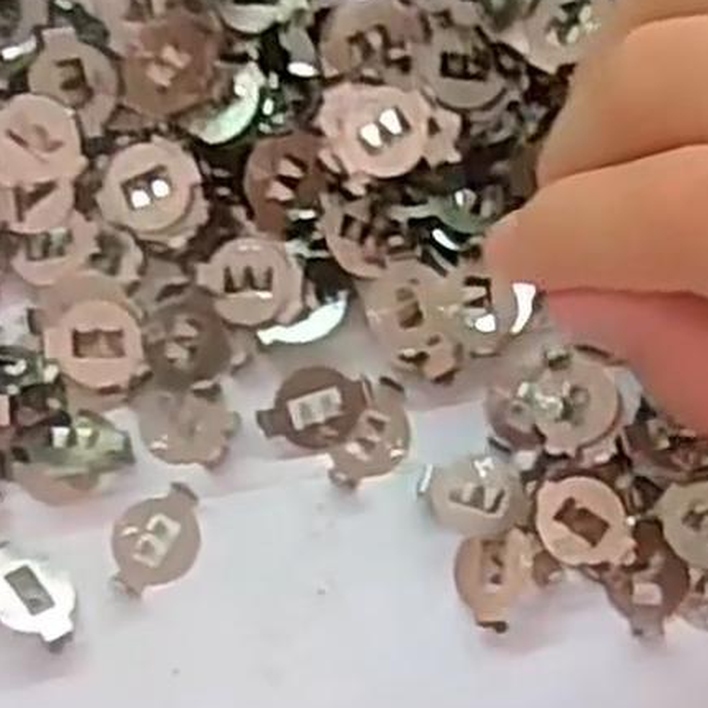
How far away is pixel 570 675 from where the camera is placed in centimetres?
23.5

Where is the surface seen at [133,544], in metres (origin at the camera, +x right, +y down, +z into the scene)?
(-0.042, 0.037, 0.245)

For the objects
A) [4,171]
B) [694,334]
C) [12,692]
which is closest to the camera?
[694,334]

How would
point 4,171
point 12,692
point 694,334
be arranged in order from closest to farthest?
point 694,334, point 12,692, point 4,171

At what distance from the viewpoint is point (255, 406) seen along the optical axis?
25.4cm

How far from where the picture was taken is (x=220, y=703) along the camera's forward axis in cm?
23.6

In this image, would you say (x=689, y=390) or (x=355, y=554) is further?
(x=355, y=554)

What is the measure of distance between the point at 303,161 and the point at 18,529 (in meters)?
0.09

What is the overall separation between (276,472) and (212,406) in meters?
0.02

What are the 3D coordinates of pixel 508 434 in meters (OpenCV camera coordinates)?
(0.030, 0.016, 0.250)

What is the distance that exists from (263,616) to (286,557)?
0.040 ft

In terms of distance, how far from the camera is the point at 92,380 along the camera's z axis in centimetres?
25.3

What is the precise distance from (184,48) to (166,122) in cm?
1.4

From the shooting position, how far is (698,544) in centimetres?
24.1

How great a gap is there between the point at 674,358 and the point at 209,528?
10.9cm

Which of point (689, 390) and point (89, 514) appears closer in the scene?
point (689, 390)

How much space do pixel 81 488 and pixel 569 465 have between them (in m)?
0.10

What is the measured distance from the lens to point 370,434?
9.95 inches

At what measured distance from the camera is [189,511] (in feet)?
0.81

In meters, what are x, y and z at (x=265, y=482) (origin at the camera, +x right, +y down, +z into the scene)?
(-0.017, 0.025, 0.248)

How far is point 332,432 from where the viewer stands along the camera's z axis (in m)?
0.25

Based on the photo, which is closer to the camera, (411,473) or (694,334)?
(694,334)

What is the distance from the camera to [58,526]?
246 millimetres
